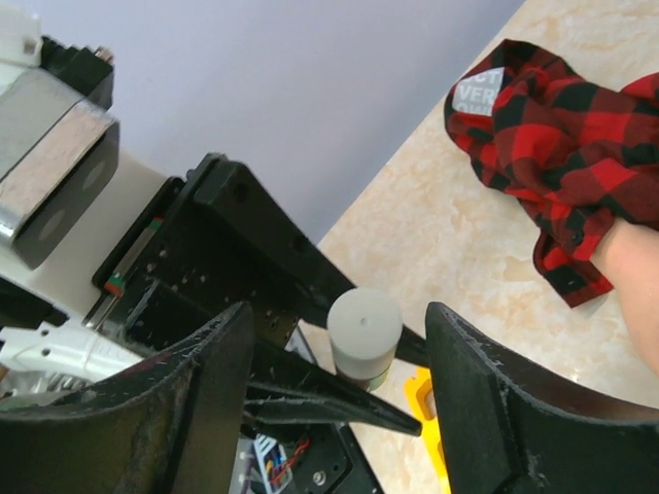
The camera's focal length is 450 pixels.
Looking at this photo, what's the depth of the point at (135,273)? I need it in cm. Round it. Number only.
15
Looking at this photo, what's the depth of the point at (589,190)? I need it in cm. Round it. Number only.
32
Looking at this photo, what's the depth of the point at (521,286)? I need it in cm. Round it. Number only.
42
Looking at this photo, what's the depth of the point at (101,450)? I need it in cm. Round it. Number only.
5
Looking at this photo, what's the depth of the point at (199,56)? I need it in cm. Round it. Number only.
61
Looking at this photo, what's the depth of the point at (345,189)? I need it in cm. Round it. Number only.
77
